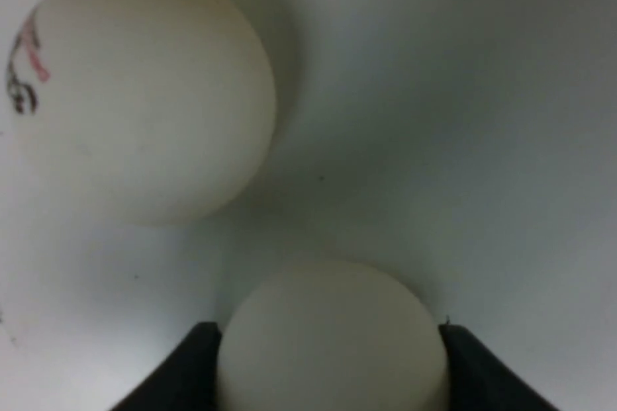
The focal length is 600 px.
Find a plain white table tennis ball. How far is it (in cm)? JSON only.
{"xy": [139, 79], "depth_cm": 7.7}
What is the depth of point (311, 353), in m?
0.092
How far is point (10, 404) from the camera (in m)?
0.123
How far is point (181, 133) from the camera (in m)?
0.080
